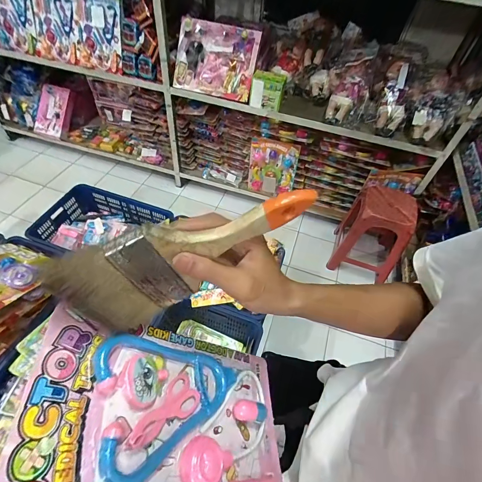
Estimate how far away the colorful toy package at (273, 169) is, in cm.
180.9
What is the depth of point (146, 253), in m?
0.237
